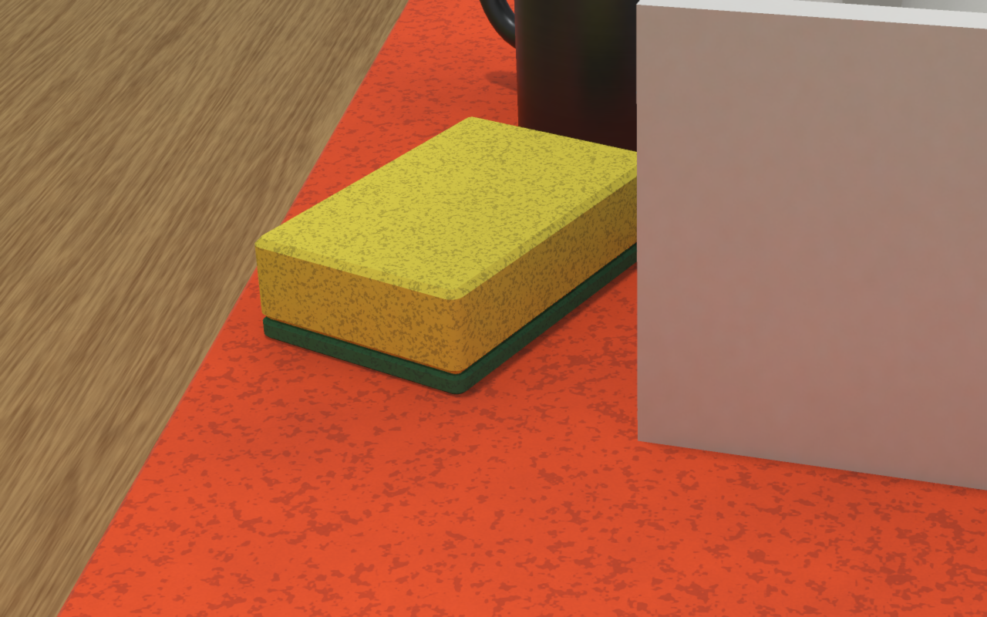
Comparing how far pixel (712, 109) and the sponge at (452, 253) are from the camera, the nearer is pixel (712, 109).
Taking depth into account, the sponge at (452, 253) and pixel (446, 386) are 38 millimetres apart.
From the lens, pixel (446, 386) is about 523 millimetres away.
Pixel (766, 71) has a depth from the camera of 440 millimetres.
